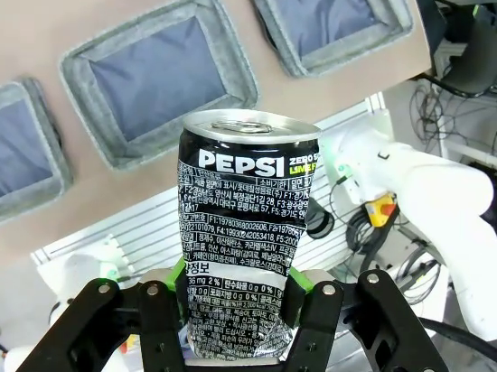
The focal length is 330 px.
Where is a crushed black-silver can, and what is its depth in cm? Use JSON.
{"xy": [247, 213], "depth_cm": 10.3}
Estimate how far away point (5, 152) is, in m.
0.555
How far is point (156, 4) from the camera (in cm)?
53.4
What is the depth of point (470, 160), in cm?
179.5
